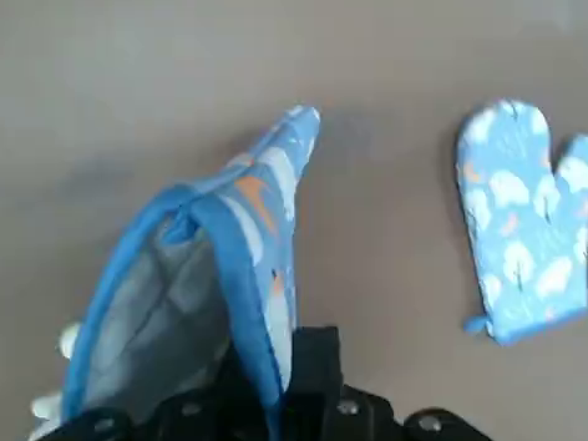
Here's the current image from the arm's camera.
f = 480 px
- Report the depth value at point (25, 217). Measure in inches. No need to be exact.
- Point (25, 217) sits about 16 in away.
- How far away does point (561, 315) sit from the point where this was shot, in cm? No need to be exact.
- 54 cm, roughly.
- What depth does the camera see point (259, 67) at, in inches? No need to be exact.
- That's 17 in.
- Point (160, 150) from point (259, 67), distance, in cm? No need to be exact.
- Looks like 11 cm.
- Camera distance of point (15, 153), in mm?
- Roughly 400 mm from the viewpoint.
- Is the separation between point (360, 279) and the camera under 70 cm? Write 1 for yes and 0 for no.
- 1
